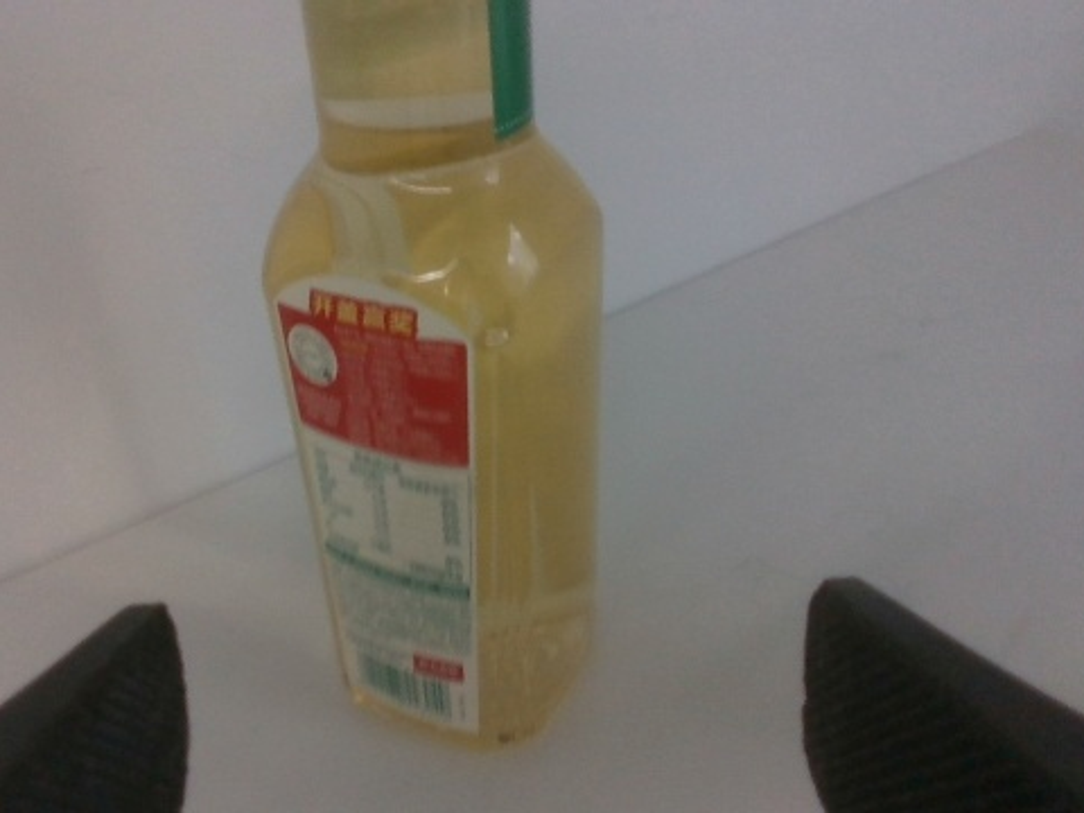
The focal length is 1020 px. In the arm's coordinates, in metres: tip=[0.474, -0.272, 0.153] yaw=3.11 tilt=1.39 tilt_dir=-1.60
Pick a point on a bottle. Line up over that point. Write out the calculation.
Bottle: at (434, 249)
Where the gripper would land: below the image
Error right in the image ~ -0.010 m
Error up in the image ~ 0.084 m
Image right, in the arm's axes = (cos(yaw), sin(yaw)) = (cos(3.11), sin(3.11)) = (-1.000, 0.032)
Image up, in the arm's axes = (-sin(yaw), cos(yaw)) = (-0.032, -1.000)
Move = error right * image right + error up * image up = -0.010 * (-1.000, 0.032) + 0.084 * (-0.032, -1.000) = (0.007, -0.084) m
New position = tip + move = (0.474, -0.272) + (0.007, -0.084) = (0.481, -0.356) m
Distance to move = sqrt(0.007**2 + (-0.084)**2) = 0.084 m
Lined up before moving (within 0.02 m)? 0.084 >= 0.02, so no
